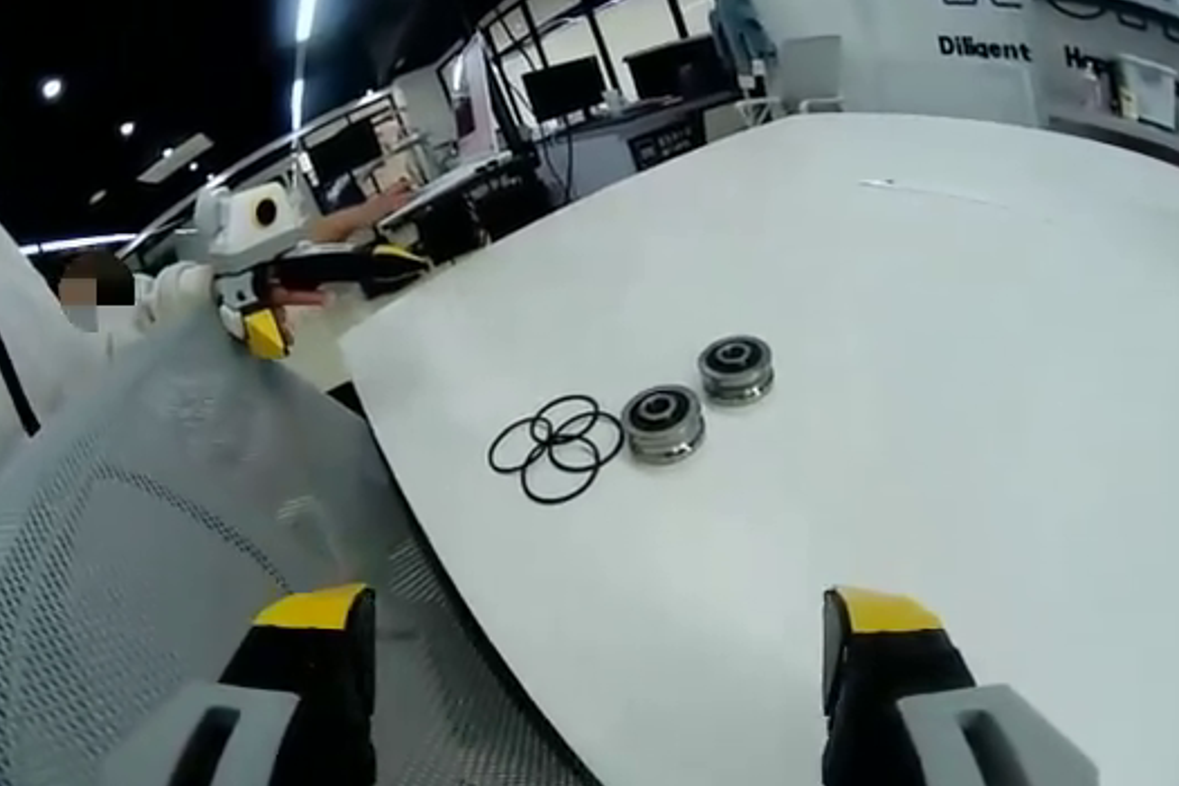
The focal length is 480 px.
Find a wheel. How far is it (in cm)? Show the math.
Pixel: (663, 425)
Edge pixels: (627, 433), (701, 416)
Apparent size = sqrt((701 - 627)**2 + (433 - 416)**2) = 76 px
Actual size ~ 3.7 cm
Distance from the camera = focal length * actual size / apparent size = 480 * 3.7 / 76 = 23.4 cm
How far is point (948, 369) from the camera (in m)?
0.204
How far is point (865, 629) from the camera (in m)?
0.101
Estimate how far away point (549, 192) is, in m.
2.640
